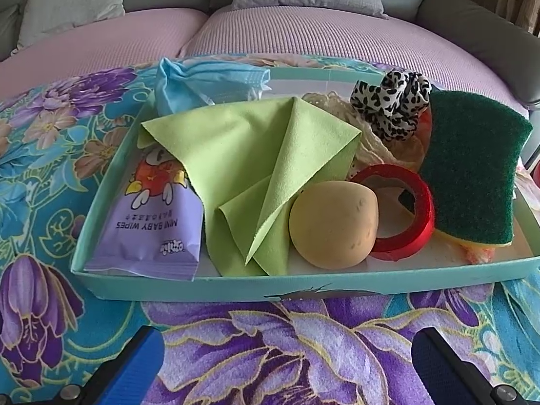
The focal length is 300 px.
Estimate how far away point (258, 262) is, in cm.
15.9
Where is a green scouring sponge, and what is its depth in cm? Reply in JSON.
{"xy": [472, 169], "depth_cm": 15.0}
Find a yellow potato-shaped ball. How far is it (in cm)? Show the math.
Position in the image: (333, 225)
Endpoints: (289, 225), (378, 225)
Size in pixels = 378 - 289 = 89 px
Physical size ≈ 4.8 cm
Distance = focal length × physical size / size in pixels = 300 × 4.8 / 89 = 16.2 cm
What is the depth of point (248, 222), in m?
0.161
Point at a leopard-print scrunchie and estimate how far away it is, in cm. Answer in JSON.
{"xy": [392, 102], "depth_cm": 16.5}
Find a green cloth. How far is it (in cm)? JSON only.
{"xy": [265, 154], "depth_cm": 17.2}
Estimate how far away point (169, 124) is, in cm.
14.9
